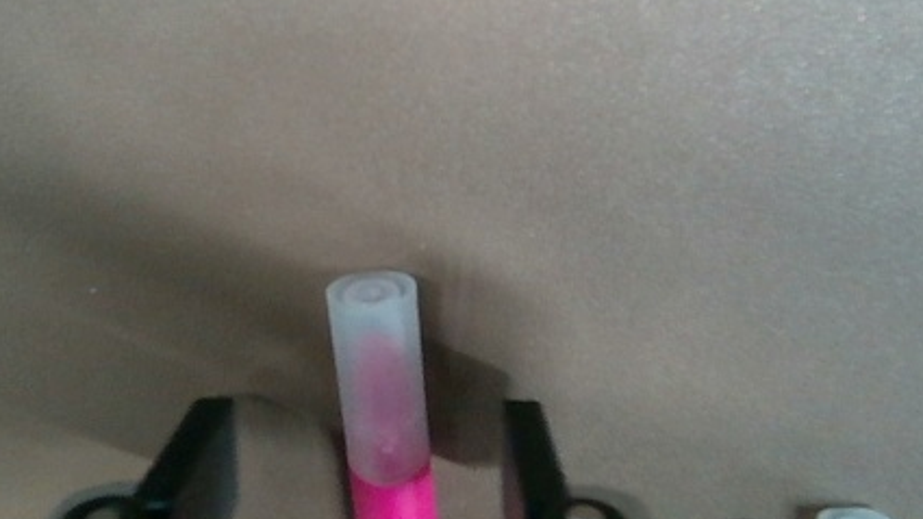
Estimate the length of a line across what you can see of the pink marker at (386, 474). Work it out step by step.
Physical size ≈ 1.5 cm
Edge pixels: (350, 478), (430, 470)
Size in pixels = sqrt((430 - 350)^2 + (478 - 470)^2) = 80 px
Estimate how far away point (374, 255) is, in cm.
15.0
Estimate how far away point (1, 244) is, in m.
0.148
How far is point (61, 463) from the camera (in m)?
0.162
